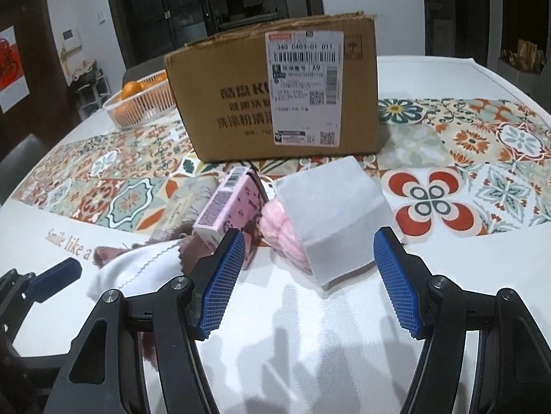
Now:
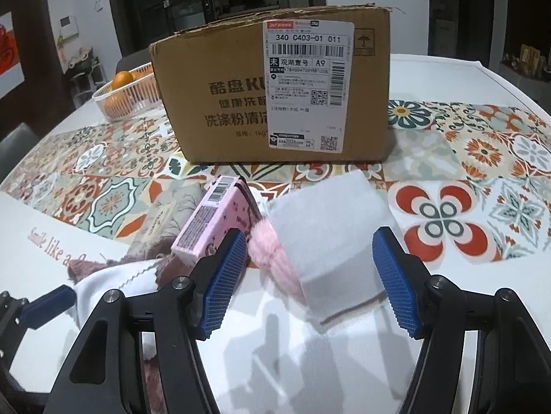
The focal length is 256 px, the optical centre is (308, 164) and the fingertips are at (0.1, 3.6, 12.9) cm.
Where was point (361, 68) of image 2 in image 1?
[351, 71]
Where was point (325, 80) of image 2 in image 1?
[320, 82]
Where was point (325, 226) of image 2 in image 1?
[324, 200]
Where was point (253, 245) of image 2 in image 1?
[264, 221]
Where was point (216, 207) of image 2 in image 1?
[231, 191]
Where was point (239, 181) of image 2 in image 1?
[250, 171]
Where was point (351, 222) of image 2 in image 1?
[347, 197]
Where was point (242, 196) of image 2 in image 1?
[253, 183]
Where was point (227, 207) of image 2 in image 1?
[240, 191]
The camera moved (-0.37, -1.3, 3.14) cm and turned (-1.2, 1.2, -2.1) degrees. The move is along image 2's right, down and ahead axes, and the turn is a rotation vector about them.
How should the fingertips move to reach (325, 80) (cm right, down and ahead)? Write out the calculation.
Match in image 1: (320, 82)
Lens distortion: small
Without the rotation = (320, 82) rotated by (1.2, -1.2, 2.1) degrees = (318, 77)
Shift in x = 318 - 325 = -7 px, too small to triangulate
Depth: about 20.7 cm
Right of the camera: about 1.4 cm
Down from the camera: about -7.1 cm
From the fingertips = (right, down, depth) - fingertips = (1.4, -7.1, 20.7) - (0.1, 3.6, 12.9) = (1.3, -10.7, 7.8) cm
Between the fingers? no
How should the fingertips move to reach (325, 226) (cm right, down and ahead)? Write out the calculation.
Match in image 1: (324, 200)
Lens distortion: small
Without the rotation = (324, 200) rotated by (1.2, -1.2, 2.1) degrees = (317, 195)
Shift in y = 195 - 226 = -31 px
Pixels from centre = 195 - 164 = 31 px
Depth = (focal length * move down - pixels from centre * move ahead) / shift = (256 * (-1.3) - 31 * 3.14) / (-31) = (-332.8 - 97.34) / (-31) = -430.14 / (-31) = 13.9 cm
Right of the camera = (x - centre x) * depth / focal length = (325 - 308) * 13.9 / 256 = 0.9 cm
Down from the camera = (y - centre y) * depth / focal length = (226 - 164) * 13.9 / 256 = 3.4 cm
From the fingertips = (right, down, depth) - fingertips = (0.9, 3.4, 13.9) - (0.1, 3.6, 12.9) = (0.8, -0.2, 1.0) cm
Between the fingers? maybe
